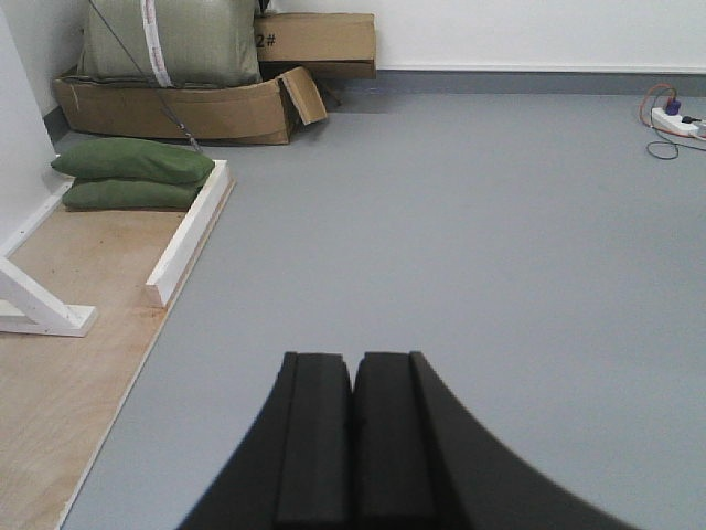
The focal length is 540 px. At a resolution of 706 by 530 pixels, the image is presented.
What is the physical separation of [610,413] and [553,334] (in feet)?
0.774

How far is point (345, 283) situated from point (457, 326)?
0.327m

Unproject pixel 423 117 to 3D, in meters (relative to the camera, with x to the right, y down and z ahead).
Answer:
(0.300, -0.561, 2.359)

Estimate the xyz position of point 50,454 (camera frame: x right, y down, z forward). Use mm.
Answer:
(-601, 410, 1093)

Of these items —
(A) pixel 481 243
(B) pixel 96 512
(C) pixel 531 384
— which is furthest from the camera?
(A) pixel 481 243

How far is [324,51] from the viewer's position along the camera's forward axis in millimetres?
2196

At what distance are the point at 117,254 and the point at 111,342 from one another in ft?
1.184

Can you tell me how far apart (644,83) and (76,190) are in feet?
7.782

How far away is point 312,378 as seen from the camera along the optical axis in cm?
12.5

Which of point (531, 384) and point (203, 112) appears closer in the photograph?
point (531, 384)

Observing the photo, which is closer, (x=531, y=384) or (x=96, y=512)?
(x=96, y=512)

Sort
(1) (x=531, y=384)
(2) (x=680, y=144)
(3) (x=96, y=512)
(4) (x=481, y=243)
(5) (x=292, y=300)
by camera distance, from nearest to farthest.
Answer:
(3) (x=96, y=512) → (1) (x=531, y=384) → (5) (x=292, y=300) → (4) (x=481, y=243) → (2) (x=680, y=144)

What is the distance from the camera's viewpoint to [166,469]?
1077 mm

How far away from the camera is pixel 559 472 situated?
105.7 centimetres

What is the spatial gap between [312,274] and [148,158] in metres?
0.652

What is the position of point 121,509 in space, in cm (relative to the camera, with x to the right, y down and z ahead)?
(-42.6, 48.2, 101.4)

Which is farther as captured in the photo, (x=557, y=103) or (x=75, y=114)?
(x=557, y=103)

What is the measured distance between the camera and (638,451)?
109.2cm

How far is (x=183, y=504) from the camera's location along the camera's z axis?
101.9cm

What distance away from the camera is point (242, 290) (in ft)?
4.888

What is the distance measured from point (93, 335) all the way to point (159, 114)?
1060mm

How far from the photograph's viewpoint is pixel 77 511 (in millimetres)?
1011

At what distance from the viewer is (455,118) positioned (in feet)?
7.689
